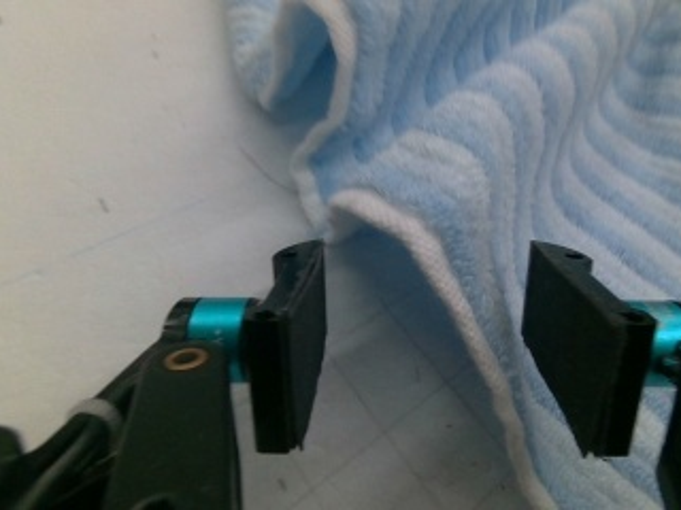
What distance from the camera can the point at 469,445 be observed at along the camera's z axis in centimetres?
10.3

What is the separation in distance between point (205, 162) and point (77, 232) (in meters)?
0.04

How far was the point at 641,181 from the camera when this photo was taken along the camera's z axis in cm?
15.4

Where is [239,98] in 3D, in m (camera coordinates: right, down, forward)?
(-0.035, -0.055, 0.165)

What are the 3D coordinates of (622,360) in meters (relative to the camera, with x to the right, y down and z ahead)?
(0.042, 0.016, 0.065)

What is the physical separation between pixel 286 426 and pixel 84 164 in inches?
4.34

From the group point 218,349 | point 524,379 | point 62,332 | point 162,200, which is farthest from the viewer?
point 162,200

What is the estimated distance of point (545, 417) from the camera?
0.09m

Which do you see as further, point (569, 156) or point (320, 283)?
point (569, 156)

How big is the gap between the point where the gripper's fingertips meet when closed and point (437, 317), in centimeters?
1.4

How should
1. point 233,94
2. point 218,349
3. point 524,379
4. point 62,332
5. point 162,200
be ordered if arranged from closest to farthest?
point 218,349 < point 524,379 < point 62,332 < point 162,200 < point 233,94

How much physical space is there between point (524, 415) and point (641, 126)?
14.0 cm

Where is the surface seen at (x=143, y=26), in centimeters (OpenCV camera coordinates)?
(-7.5, -8.8, 18.4)

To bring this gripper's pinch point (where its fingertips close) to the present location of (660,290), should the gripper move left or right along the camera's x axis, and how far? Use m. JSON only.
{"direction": "right", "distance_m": 0.068}

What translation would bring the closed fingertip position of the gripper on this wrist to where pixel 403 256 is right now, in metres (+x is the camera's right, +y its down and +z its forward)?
(-0.001, -0.007, 0.020)

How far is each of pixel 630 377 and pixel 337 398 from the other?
0.06 m

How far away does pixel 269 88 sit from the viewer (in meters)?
0.15

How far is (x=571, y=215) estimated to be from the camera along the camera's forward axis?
136 millimetres

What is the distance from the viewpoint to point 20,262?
12.2cm

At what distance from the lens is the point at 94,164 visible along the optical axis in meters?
0.14

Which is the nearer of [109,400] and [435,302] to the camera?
[109,400]

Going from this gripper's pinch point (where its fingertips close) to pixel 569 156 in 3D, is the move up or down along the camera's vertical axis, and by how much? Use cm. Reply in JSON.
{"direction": "up", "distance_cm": 4.2}

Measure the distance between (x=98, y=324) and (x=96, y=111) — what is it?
78 mm

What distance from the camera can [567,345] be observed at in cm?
7.8

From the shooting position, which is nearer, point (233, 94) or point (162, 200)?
point (162, 200)

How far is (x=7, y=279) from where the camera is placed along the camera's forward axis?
0.392ft

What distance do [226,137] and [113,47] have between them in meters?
0.06
